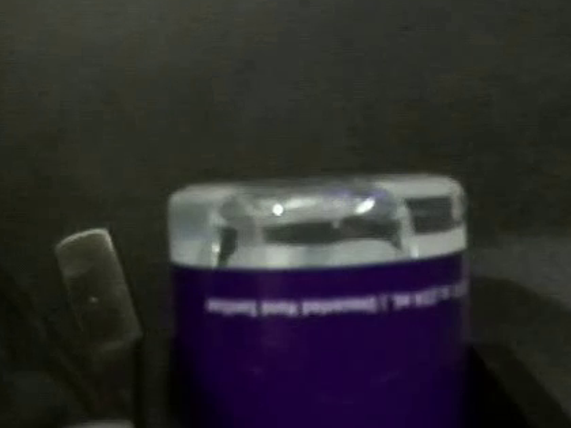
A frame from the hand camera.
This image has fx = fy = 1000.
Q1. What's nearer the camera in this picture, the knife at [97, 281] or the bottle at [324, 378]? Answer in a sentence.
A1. Between the knife at [97, 281] and the bottle at [324, 378], the lens is nearest to the bottle.

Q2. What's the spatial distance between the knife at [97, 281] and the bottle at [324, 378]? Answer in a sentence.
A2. A string stretched from the knife at [97, 281] to the bottle at [324, 378] would measure 5.6 inches.

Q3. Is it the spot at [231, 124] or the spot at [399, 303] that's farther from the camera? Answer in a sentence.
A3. Of the spot at [231, 124] and the spot at [399, 303], the more remote from the camera is the spot at [231, 124].

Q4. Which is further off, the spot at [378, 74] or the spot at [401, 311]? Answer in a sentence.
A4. Between the spot at [378, 74] and the spot at [401, 311], the object deeper in the scene is the spot at [378, 74].

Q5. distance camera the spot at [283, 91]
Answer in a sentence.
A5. Relative to the camera, the spot at [283, 91] sits at a depth of 10.2 inches.

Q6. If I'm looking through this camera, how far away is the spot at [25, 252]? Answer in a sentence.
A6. Seen from the camera, the spot at [25, 252] lies at a depth of 10.9 inches.

